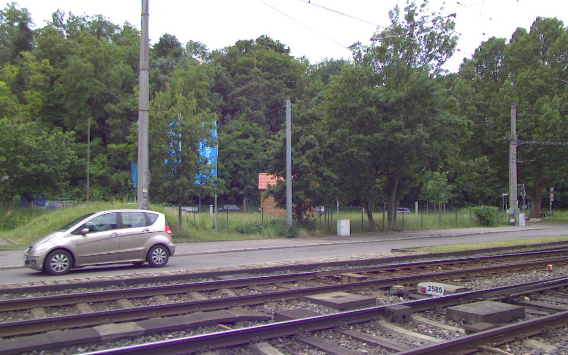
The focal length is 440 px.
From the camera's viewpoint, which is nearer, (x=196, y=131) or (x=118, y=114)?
(x=196, y=131)

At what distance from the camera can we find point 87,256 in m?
10.5

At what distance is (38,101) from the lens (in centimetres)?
6231

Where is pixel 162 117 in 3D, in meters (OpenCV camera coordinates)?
(-5.66, -2.67, 20.15)

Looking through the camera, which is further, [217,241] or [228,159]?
[228,159]

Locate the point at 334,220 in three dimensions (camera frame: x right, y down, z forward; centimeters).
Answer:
(301, 255, 2727)

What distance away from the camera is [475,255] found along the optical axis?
13.6 metres

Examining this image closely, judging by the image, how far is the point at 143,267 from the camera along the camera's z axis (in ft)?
33.8

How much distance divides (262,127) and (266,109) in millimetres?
6187

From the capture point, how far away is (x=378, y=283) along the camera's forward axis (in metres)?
9.12

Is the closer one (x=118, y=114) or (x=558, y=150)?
(x=558, y=150)

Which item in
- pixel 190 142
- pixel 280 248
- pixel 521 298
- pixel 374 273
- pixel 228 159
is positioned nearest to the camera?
pixel 521 298

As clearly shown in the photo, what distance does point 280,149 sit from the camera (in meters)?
26.9

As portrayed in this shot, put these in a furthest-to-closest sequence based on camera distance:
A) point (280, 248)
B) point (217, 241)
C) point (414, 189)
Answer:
point (414, 189) → point (217, 241) → point (280, 248)

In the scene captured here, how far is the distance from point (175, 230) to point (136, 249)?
3.98ft

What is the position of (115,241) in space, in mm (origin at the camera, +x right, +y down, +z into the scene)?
(-4337, 1582, 10917)

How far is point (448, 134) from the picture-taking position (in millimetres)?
27282

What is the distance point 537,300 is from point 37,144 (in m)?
35.1

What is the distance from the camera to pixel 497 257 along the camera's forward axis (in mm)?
13645

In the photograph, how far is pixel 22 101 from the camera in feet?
221

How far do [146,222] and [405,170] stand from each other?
23600mm

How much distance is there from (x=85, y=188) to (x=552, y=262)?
5193 cm

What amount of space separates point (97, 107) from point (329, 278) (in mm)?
65646
